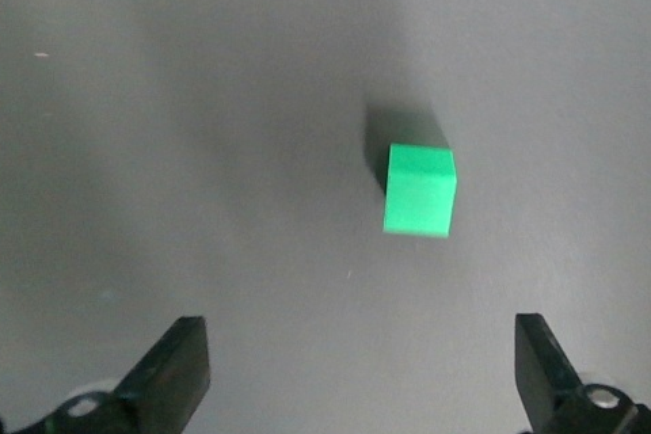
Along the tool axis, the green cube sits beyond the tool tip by 109 mm.
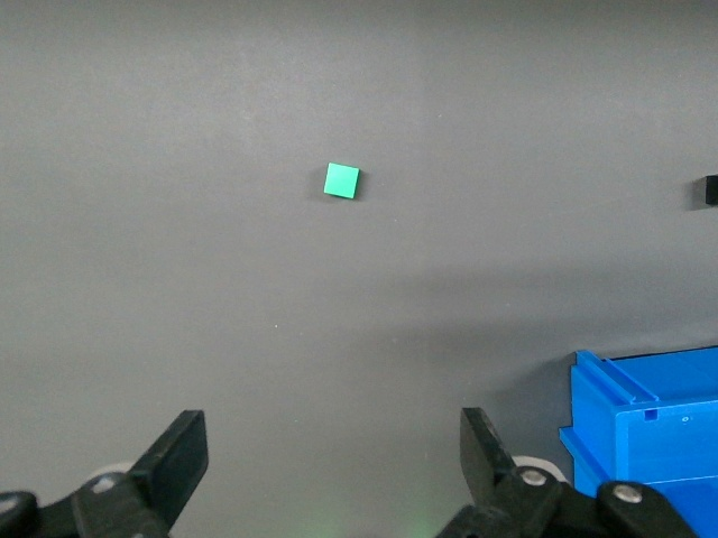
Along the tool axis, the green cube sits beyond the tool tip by 367 mm.
